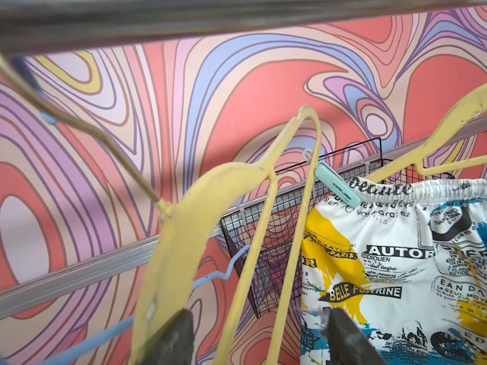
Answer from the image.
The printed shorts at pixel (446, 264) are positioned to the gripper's right.
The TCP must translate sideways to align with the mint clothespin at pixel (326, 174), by seventy-six millimetres right.
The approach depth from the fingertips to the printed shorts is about one hundred forty-one millimetres.
